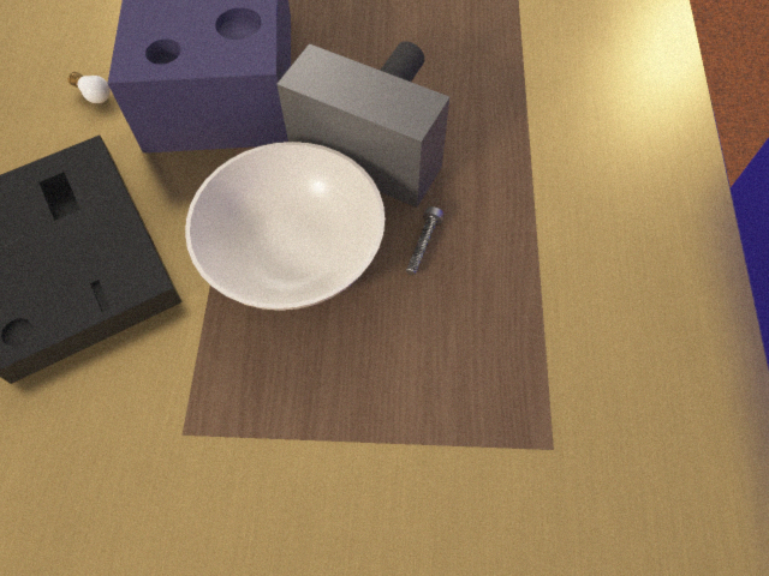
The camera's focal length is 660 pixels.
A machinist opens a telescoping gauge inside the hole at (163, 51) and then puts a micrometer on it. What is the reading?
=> 2.6 centimeters
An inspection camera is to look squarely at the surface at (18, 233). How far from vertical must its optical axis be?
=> 0 deg
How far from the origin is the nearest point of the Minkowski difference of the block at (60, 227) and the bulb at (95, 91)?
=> 5.0 centimeters
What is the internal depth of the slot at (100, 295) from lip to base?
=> 0.4 centimeters
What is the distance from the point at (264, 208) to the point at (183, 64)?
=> 11.8 centimeters
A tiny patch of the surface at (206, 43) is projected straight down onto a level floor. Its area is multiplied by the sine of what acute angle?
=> 90 deg
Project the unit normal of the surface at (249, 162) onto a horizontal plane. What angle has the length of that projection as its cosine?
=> 22 deg
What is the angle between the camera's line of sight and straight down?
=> 28 deg
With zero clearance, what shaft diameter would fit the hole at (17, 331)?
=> 2.0 centimeters
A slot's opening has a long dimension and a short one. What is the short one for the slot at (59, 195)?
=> 2.0 centimeters
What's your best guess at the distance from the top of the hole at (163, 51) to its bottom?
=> 1.7 centimeters
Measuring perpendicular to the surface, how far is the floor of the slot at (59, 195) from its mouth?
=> 1.7 centimeters
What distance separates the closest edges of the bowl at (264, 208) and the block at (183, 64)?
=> 3.2 centimeters
